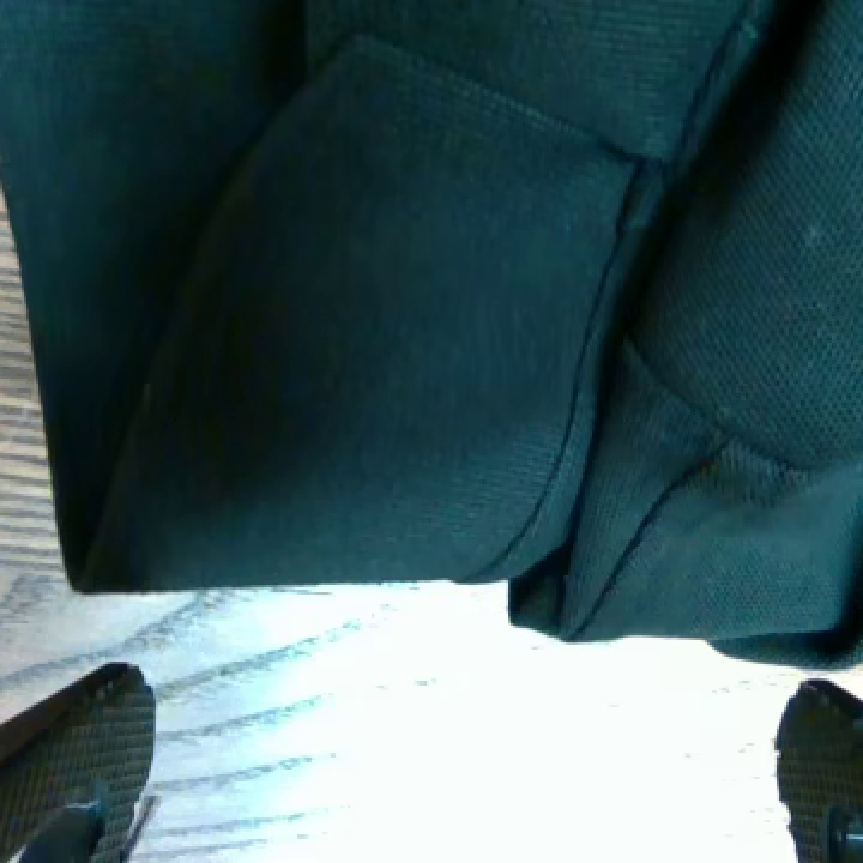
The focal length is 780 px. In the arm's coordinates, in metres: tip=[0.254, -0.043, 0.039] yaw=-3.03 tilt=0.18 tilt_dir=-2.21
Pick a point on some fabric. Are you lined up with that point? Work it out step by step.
Fabric: pixel (670, 310)
Where the gripper would land: (446, 597)
Offset right in the picture ~ 0.029 m
Offset up in the picture ~ 0.045 m
Picture right, in the arm's axes = (cos(yaw), sin(yaw)) = (cos(-3.03), sin(-3.03)) = (-0.994, -0.111)
Picture up, in the arm's axes = (-sin(yaw), cos(yaw)) = (0.111, -0.994)
Move = offset right * picture right + offset up * picture up = 0.029 * (-0.994, -0.111) + 0.045 * (0.111, -0.994) = (-0.024, -0.048) m
New position = tip + move = (0.254, -0.043) + (-0.024, -0.048) = (0.230, -0.091) m
Distance to move = sqrt((-0.024)**2 + (-0.048)**2) = 0.054 m
Lined up (within 0.02 m)? 0.054 >= 0.02, so no
